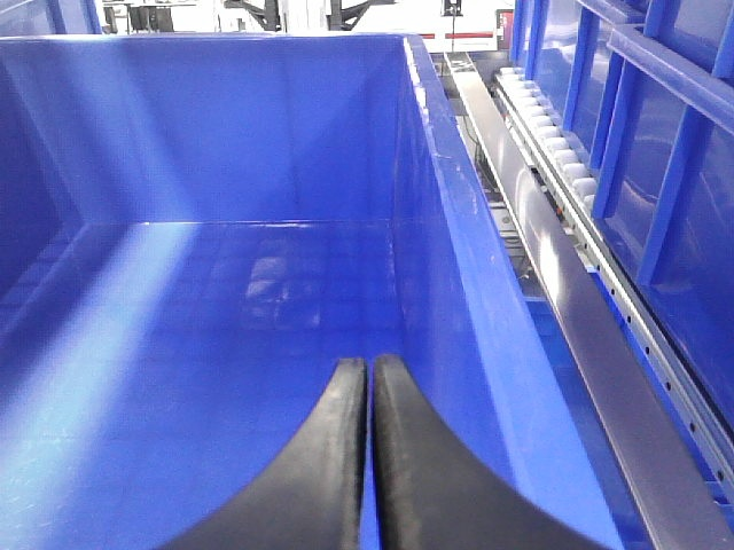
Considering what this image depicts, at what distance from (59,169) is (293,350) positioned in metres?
0.287

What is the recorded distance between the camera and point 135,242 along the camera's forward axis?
1.684 feet

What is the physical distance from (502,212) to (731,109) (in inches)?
8.89

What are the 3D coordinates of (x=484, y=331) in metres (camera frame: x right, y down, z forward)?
(0.034, 0.021, 0.162)

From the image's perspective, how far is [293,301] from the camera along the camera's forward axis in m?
0.439

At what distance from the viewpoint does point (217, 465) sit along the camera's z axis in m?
0.316

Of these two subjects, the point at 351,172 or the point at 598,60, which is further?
the point at 598,60

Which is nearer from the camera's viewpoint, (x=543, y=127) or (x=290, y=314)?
(x=290, y=314)

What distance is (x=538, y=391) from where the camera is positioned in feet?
0.466

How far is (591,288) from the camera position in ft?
1.344

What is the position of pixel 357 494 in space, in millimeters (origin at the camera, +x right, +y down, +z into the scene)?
(-1, 31, 75)

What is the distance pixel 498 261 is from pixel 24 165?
0.441 metres

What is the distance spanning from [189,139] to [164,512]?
31.2 cm

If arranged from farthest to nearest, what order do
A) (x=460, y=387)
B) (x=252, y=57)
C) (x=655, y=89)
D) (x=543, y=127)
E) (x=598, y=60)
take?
(x=543, y=127), (x=598, y=60), (x=252, y=57), (x=655, y=89), (x=460, y=387)

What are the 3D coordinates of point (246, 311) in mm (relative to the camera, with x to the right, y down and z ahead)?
(-90, 41, 431)

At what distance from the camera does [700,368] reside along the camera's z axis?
1.230 feet

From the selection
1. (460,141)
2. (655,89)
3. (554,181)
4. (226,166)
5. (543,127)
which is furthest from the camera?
(543,127)

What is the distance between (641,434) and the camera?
301mm

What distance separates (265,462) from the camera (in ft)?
1.041

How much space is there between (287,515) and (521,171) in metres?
0.550

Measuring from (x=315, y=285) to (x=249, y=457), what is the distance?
166mm

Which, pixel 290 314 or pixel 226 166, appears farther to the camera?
pixel 226 166

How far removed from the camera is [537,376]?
146 millimetres
